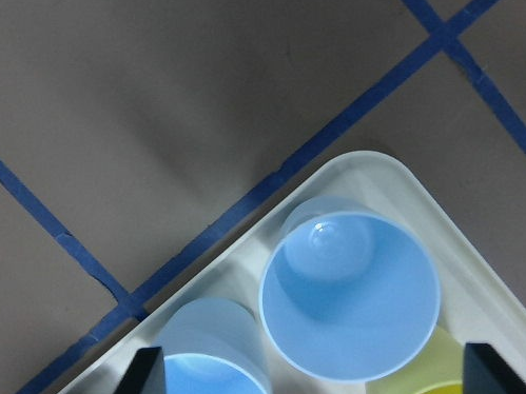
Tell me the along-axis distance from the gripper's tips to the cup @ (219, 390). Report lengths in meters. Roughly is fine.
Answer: 0.10 m
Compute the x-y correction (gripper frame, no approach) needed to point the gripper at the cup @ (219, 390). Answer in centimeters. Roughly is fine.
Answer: left: 4 cm, down: 7 cm
